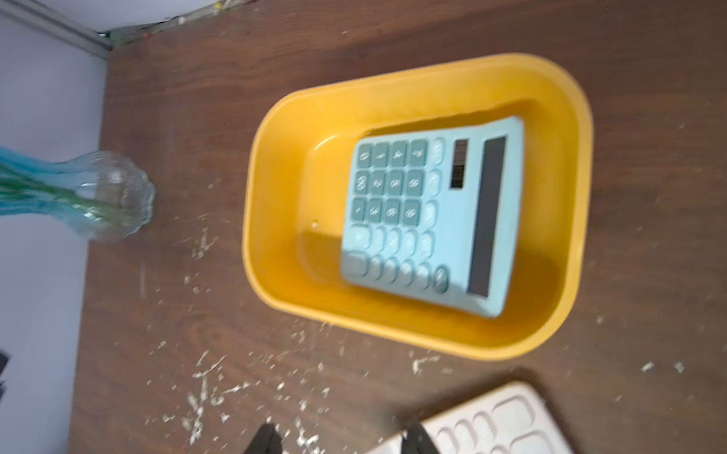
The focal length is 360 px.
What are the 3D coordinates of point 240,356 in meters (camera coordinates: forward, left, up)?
(0.380, 0.138, -0.135)

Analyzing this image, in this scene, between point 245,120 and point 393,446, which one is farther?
point 245,120

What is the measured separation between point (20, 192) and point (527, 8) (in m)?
0.513

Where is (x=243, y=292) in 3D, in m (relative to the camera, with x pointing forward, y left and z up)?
(0.382, 0.134, -0.068)

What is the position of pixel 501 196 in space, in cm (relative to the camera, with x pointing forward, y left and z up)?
(22.7, -8.3, 1.7)

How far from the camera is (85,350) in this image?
552mm

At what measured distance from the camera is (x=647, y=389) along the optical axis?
223 millimetres

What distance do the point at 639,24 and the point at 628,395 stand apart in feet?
0.701

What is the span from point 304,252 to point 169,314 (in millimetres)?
246

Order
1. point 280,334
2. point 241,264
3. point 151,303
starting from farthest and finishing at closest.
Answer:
point 151,303
point 241,264
point 280,334

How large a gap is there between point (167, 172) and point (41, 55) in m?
0.284

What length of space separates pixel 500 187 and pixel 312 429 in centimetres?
26.4

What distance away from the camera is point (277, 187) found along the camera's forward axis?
0.318m

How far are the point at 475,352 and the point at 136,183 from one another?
46.5 centimetres

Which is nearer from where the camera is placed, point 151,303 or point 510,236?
point 510,236

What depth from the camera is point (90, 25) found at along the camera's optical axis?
54.8 cm

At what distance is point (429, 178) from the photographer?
265 millimetres

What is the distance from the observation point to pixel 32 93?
50.8cm

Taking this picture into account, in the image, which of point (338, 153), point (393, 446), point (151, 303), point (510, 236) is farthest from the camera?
point (151, 303)

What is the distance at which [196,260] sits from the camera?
1.395 ft

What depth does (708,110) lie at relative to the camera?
0.223 m

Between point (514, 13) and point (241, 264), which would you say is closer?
point (514, 13)

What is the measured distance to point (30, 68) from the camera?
50.3 cm
